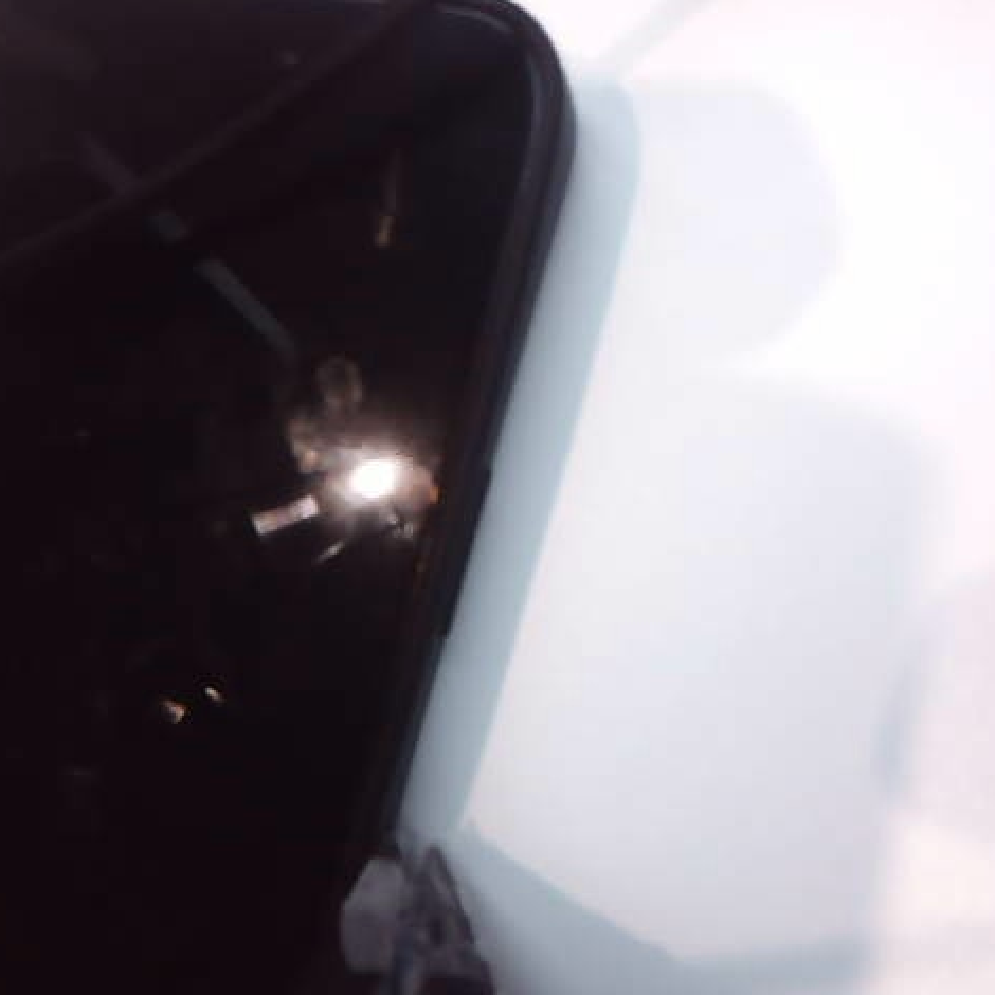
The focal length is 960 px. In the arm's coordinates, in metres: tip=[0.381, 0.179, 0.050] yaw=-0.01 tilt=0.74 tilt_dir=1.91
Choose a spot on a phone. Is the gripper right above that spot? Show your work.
Phone: pixel (153, 496)
Where the gripper would land: (461, 824)
Offset right in the picture ≈ -0.032 m
Offset up in the picture ≈ 0.038 m
Picture right, in the arm's axes = (cos(yaw), sin(yaw)) = (cos(-0.01), sin(-0.01)) = (1.000, -0.010)
Picture up, in the arm's axes = (-sin(yaw), cos(yaw)) = (0.010, 1.000)
Move = offset right × picture right + offset up × picture up = -0.032 × (1.000, -0.010) + 0.038 × (0.010, 1.000) = (-0.032, 0.038) m
New position = tip + move = (0.381, 0.179) + (-0.032, 0.038) = (0.349, 0.217) m
Length of the move = √((-0.032)² + 0.038²) = 0.050 m
Lined up (within 0.02 m)? 0.050 ≥ 0.02, so no
